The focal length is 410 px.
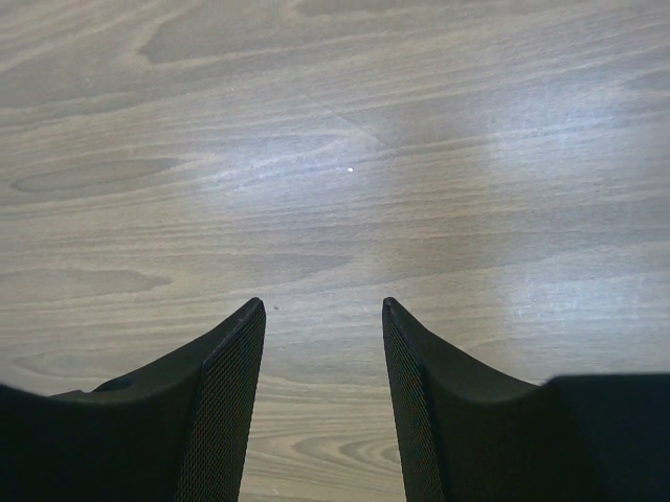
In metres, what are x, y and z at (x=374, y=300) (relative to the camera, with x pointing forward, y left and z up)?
(0.253, -0.022, -0.029)

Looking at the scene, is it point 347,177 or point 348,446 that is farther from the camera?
point 348,446

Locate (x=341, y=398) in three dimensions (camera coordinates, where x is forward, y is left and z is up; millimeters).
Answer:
(275, -3, -98)

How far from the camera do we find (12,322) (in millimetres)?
346

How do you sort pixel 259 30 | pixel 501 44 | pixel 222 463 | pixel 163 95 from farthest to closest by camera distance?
pixel 163 95
pixel 259 30
pixel 501 44
pixel 222 463

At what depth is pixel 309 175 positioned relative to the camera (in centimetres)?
24.7

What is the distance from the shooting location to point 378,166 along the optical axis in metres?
0.235

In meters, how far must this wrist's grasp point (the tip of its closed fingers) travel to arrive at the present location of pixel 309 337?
0.128

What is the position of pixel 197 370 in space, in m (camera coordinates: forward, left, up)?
(0.085, 0.029, -0.024)

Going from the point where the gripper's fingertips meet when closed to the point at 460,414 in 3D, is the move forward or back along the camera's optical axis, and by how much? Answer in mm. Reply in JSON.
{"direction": "back", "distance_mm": 94}

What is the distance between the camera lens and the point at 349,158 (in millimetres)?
239

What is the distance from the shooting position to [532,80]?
0.205 meters

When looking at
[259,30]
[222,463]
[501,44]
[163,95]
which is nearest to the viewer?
[222,463]

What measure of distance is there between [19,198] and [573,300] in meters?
0.391

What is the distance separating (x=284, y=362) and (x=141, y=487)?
0.723ft

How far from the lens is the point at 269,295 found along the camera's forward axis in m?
0.272

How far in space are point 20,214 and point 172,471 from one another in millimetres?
338

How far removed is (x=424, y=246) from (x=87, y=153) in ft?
0.793

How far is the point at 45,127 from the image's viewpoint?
0.958ft

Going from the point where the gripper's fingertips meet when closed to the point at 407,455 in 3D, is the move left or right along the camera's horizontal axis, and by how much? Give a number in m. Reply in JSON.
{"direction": "right", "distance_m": 0.023}

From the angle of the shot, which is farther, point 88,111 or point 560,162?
point 88,111

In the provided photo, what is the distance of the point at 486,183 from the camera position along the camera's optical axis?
8.73 inches

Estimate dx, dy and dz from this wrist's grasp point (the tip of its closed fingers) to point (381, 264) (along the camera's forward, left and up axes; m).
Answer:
(0.098, -0.032, 0.013)

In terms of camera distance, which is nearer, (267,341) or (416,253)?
(416,253)

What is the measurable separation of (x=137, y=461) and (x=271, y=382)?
237 millimetres

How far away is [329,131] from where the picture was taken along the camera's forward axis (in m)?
0.238

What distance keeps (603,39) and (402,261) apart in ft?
0.485
